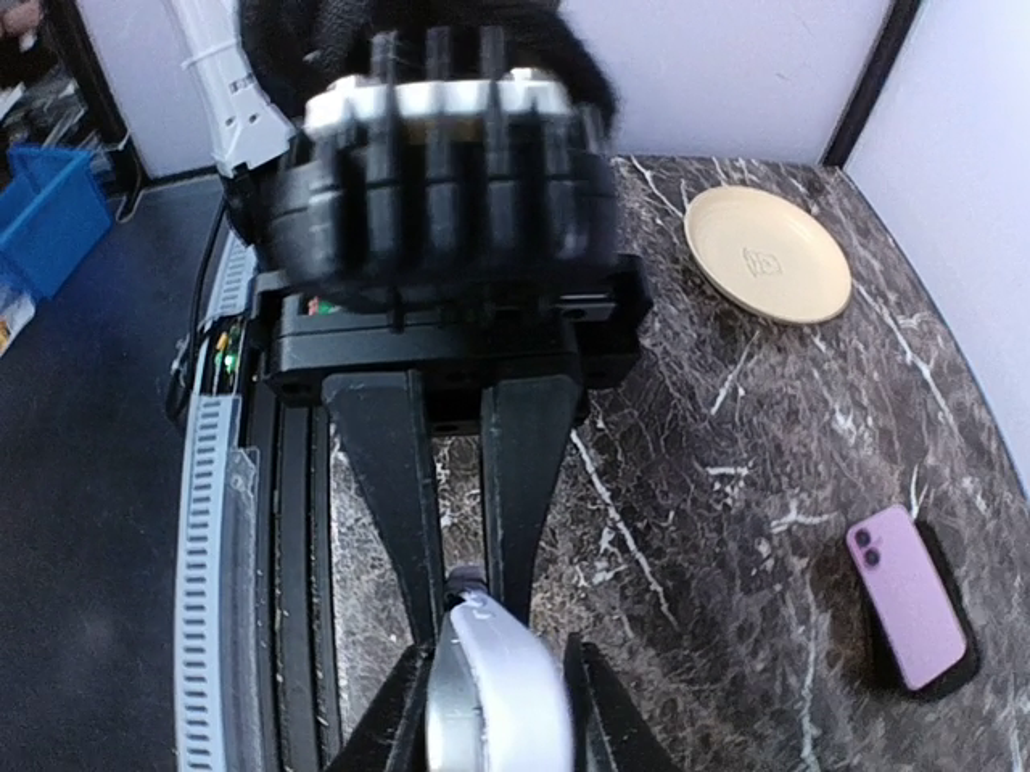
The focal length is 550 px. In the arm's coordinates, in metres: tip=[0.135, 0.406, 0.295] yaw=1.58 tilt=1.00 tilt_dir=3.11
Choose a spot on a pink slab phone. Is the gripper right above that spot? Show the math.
Pink slab phone: at (903, 583)
Going straight down, the gripper lands at: (502, 667)
Offset right in the picture ≈ 0.330 m
Offset up in the picture ≈ 0.040 m
Picture right, in the arm's axes = (cos(yaw), sin(yaw)) = (cos(1.58), sin(1.58)) = (-0.009, 1.000)
Picture up, in the arm's axes = (-sin(yaw), cos(yaw)) = (-1.000, -0.009)
Move = offset right * picture right + offset up * picture up = 0.330 * (-0.009, 1.000) + 0.040 * (-1.000, -0.009) = (-0.043, 0.330) m
Goal = tip + move = (0.135, 0.406) + (-0.043, 0.330) = (0.092, 0.736) m
Distance to move = sqrt((-0.043)^2 + 0.330^2) = 0.333 m
Lined up (within 0.02 m)? 0.333 >= 0.02, so no
